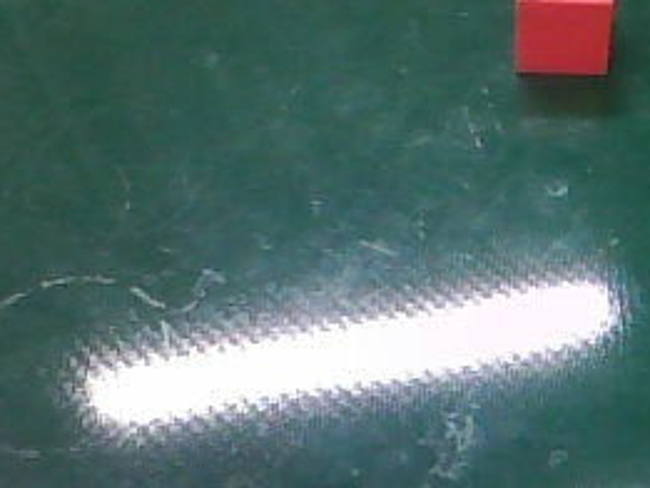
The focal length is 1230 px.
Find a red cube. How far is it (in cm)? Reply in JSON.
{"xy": [566, 6], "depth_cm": 45.2}
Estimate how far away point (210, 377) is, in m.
0.39
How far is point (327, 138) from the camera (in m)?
0.46
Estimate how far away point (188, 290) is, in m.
0.41
